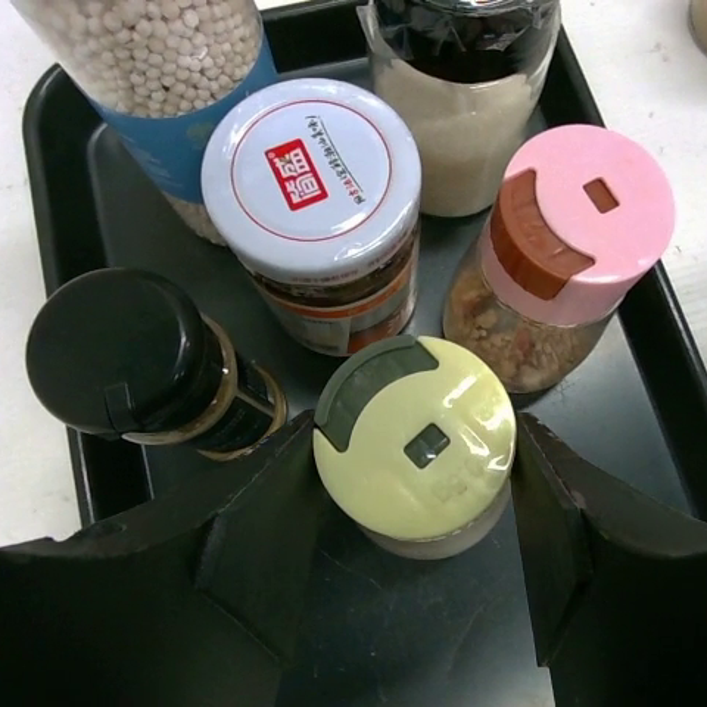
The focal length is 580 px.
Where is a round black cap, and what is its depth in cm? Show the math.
Location: (124, 352)
Opposite edges: (124, 268), (124, 433)
Apparent size = 433 - 268 = 165 px
Physical size: about 4.0 cm
Distance from the camera = focal length * physical size / apparent size = 580 * 4.0 / 165 = 14.1 cm
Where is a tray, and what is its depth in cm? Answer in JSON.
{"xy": [398, 632], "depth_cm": 22.0}
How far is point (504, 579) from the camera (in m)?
0.227
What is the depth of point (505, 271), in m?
0.158
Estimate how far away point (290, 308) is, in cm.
18.7
